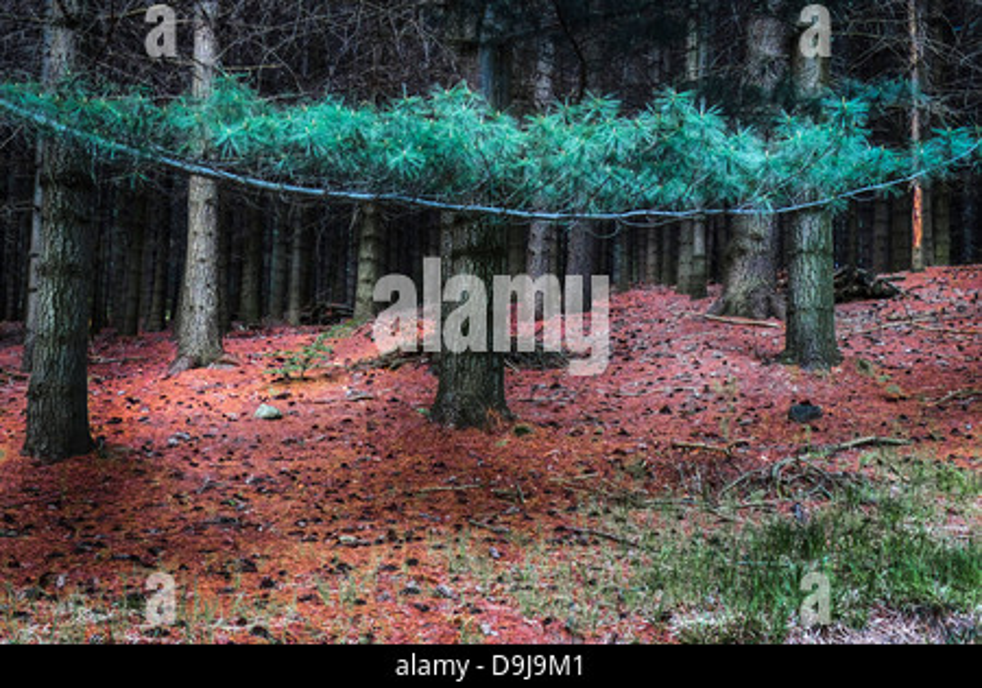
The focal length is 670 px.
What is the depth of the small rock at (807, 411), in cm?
650.0
